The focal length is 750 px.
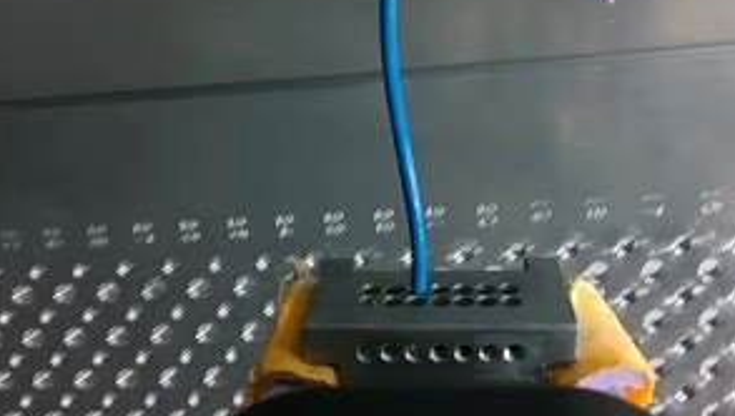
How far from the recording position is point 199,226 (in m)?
0.308

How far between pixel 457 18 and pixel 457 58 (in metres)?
0.014

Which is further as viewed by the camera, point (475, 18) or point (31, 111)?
point (31, 111)

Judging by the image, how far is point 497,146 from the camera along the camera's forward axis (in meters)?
0.273

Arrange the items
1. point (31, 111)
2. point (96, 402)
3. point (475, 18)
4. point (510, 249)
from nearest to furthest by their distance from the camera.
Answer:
point (475, 18) < point (510, 249) < point (31, 111) < point (96, 402)

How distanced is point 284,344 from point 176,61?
19.9cm

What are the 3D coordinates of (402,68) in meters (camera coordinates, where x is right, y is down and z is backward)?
(0.013, -0.051, -0.273)

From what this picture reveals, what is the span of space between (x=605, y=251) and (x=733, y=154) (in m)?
0.056

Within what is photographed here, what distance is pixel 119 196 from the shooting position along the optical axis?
1.023 ft

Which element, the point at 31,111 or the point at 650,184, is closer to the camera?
the point at 650,184

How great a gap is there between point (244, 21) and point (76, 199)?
0.103m

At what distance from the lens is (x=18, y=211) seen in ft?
1.062

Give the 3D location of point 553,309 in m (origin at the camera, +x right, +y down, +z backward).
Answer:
(0.028, 0.015, -0.112)

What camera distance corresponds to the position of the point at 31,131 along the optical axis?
0.312 m

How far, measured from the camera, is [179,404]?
33.3cm

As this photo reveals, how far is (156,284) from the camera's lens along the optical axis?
0.321 metres

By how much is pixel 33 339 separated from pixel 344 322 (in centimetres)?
27.3

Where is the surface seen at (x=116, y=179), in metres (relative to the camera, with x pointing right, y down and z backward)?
(-0.099, -0.011, -0.310)

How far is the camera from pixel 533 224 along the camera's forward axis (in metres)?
0.278

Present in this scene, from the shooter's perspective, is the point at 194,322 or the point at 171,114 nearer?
the point at 171,114

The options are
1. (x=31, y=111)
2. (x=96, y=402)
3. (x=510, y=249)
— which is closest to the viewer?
(x=510, y=249)

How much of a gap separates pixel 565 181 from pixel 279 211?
111 millimetres

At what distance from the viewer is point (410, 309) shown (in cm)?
11.4
